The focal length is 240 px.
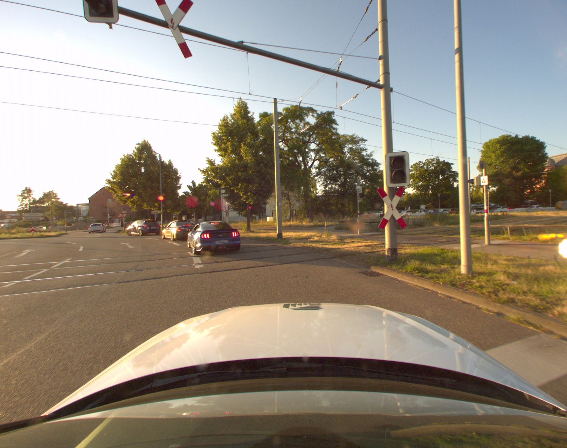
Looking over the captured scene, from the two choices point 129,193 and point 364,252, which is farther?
point 129,193

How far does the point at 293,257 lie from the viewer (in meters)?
8.51

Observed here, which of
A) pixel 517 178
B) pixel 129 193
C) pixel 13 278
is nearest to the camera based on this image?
pixel 13 278

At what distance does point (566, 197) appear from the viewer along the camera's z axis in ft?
180

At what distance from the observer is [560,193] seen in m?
54.6

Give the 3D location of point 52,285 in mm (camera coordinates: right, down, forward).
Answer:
(-5434, 1418, 6055)

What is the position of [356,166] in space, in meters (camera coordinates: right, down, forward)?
(10.28, -7.99, 32.02)

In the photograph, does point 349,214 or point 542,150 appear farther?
point 542,150

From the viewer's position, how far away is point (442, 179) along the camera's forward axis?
66400 millimetres

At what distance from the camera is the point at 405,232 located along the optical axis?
16.3m

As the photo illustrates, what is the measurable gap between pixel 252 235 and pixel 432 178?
66.5 metres

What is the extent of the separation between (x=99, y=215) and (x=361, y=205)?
286 feet

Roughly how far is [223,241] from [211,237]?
492 mm

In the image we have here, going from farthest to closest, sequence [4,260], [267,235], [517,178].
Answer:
[517,178]
[267,235]
[4,260]

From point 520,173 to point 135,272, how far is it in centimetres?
9153

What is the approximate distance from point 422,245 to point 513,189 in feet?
267

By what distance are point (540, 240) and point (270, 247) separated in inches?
464

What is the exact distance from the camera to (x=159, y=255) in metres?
10.2

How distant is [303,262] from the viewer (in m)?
7.54

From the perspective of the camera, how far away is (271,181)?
19.0 m

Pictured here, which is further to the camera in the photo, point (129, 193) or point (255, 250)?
point (129, 193)

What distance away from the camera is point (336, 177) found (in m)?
32.9

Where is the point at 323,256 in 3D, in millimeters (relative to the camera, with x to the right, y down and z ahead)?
(1456, 1148, 8452)
